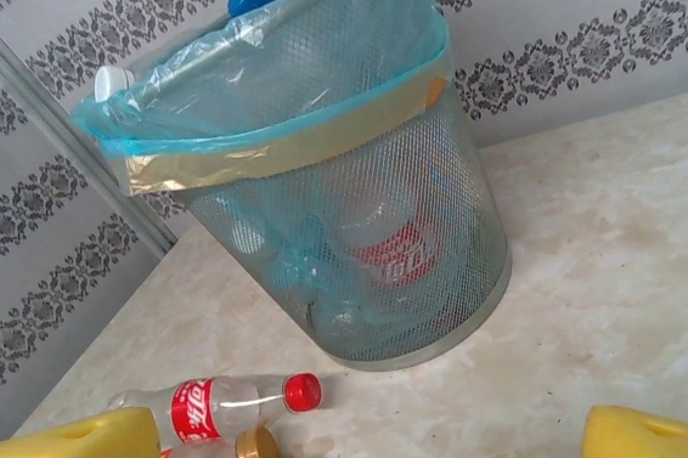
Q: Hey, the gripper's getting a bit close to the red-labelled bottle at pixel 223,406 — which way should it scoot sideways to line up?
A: left
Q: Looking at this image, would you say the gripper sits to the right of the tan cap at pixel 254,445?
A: Yes.
